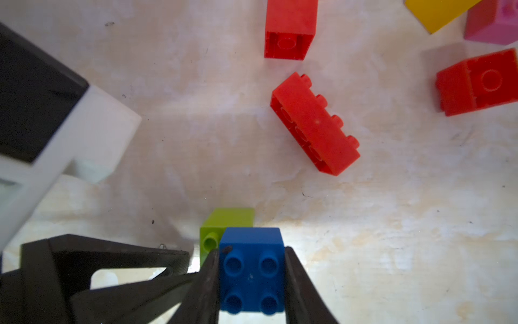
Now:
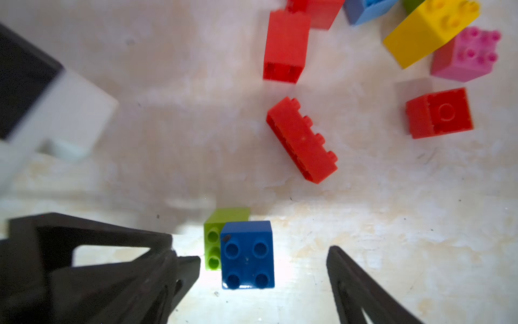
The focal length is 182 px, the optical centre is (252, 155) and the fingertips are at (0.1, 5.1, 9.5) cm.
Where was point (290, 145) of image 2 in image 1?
[301, 131]
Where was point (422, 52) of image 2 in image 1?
[455, 11]
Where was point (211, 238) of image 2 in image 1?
[208, 245]
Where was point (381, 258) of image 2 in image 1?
[411, 257]
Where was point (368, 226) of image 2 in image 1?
[395, 221]
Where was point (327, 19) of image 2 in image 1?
out of view
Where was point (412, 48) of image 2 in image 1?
[443, 6]
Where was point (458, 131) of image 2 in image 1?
[506, 102]
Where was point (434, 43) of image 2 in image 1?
out of view
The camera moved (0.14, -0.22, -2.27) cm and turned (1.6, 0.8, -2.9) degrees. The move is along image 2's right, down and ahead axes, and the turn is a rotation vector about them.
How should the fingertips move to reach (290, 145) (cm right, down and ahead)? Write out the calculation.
Same point in image 1: (301, 131)
Lens distortion: small
With the camera's turn undone = (301, 131) rotated by (-1.6, -0.8, 2.9) degrees = (299, 139)
Shift in x = 299 - 290 = 9 px, too small to triangulate
Depth ≈ 13.7 cm
Right of the camera = (x - centre x) × depth / focal length = (290 - 252) × 13.7 / 182 = 2.9 cm
Down from the camera = (y - centre y) × depth / focal length = (145 - 155) × 13.7 / 182 = -0.8 cm
From the fingertips = (right, down, depth) - fingertips = (2.9, -0.8, 13.7) - (0.1, 5.1, 9.5) = (2.8, -5.9, 4.2) cm
If I closed now, would that point be between the fingertips? no
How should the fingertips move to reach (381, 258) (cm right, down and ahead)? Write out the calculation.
Same point in image 1: (411, 257)
Lens distortion: small
With the camera's turn undone = (411, 257) rotated by (-1.6, -0.8, 2.9) degrees = (404, 270)
Shift in x = 404 - 381 = 23 px
Pixels from centre = 404 - 252 = 152 px
Depth = (focal length × move right - pixels from centre × move ahead) / shift = (182 × 0.14 - 152 × (-2.27)) / 23 = (25.48 - (-345.04)) / 23 = 370.52 / 23 = 16.1 cm
Right of the camera ≈ 11.5 cm
Down from the camera ≈ 8.5 cm
From the fingertips = (right, down, depth) - fingertips = (11.5, 8.5, 16.1) - (0.1, 5.1, 9.5) = (11.4, 3.4, 6.6) cm
If I closed now, would that point be between the fingertips? no
